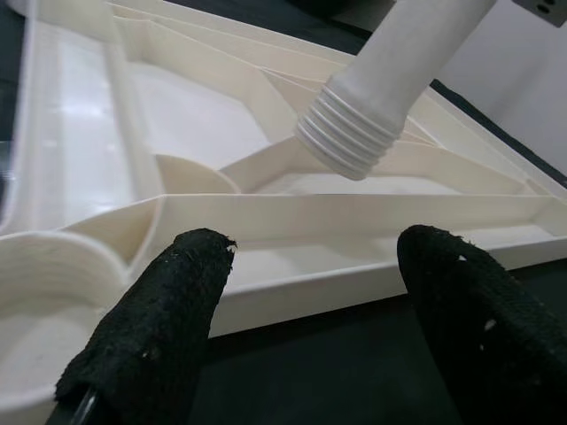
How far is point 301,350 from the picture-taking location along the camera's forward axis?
0.14 metres

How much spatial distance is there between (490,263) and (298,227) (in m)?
0.11

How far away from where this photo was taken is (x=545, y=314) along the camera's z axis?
6.2cm

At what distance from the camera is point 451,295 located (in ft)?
0.24

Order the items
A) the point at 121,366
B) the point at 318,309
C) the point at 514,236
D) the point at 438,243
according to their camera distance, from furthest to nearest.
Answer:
the point at 514,236, the point at 318,309, the point at 438,243, the point at 121,366

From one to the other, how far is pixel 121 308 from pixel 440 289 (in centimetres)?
6.4

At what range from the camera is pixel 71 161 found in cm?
16.0

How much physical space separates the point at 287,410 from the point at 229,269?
62 mm

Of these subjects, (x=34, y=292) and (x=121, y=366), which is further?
(x=34, y=292)

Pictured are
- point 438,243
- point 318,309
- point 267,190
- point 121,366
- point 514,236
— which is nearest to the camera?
point 121,366

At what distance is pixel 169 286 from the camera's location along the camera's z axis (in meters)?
0.07

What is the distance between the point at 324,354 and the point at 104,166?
5.06 inches

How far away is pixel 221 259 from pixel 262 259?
0.07m

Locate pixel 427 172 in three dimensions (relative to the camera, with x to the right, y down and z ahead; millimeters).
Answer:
(120, -36, 306)

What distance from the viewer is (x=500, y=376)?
0.198 ft

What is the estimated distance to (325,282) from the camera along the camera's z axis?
0.13 meters

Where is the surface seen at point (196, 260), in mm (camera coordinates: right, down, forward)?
(-20, 10, 79)

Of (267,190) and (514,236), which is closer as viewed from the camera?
(267,190)

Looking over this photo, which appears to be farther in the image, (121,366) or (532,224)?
(532,224)

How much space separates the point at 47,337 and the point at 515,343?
0.409 ft

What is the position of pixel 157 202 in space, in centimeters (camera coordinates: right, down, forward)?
(-4.6, -0.4, 12.8)

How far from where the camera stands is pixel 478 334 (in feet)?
0.21

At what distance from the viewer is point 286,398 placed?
0.415 ft
